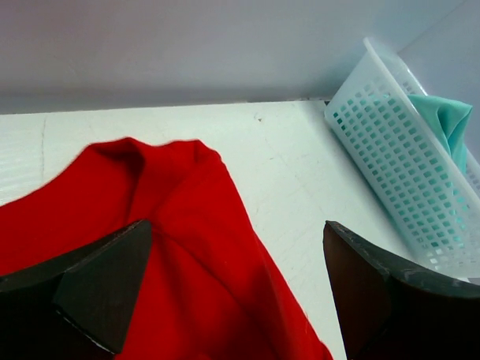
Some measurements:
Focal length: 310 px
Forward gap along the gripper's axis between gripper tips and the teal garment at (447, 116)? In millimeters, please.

187 millimeters

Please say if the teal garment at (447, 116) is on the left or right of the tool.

right

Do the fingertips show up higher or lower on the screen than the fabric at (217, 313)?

higher

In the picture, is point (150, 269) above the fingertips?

no

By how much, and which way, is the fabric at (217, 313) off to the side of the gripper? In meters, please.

0.010 meters left

